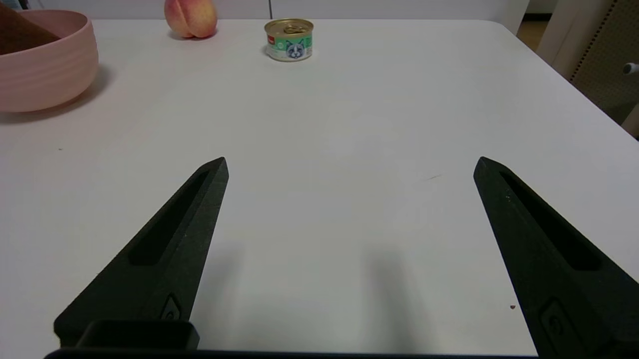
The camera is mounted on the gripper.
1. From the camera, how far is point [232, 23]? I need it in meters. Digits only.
0.565
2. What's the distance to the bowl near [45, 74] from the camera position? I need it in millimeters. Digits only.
305
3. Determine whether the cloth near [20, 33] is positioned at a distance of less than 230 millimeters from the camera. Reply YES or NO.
NO.
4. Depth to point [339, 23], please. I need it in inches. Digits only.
22.1
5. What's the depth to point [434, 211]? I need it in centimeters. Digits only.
24.6
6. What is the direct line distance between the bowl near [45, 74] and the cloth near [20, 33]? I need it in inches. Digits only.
3.9
